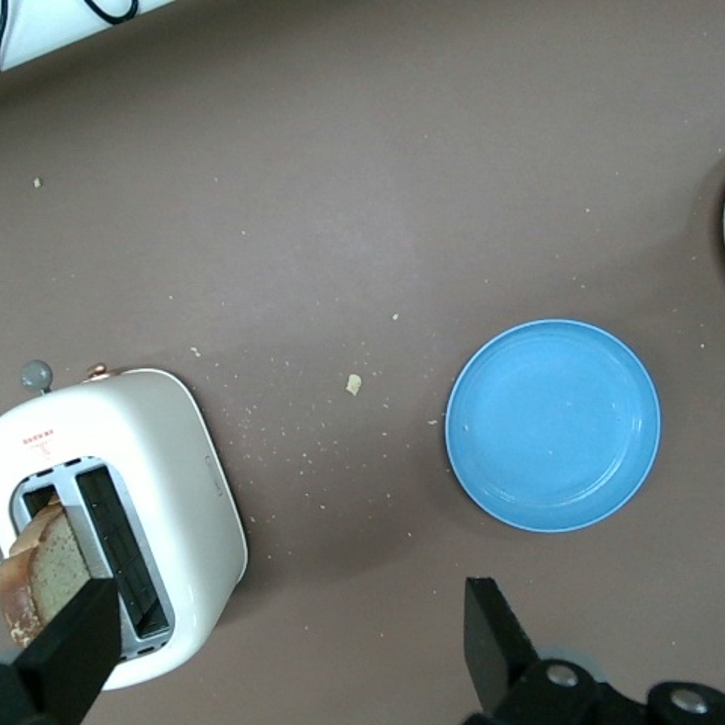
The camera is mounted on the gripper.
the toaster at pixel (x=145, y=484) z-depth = 412 millimetres
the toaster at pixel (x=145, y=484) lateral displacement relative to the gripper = left 121 millimetres
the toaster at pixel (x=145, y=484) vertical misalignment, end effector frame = down 41 millimetres
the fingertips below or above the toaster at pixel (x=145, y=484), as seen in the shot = below
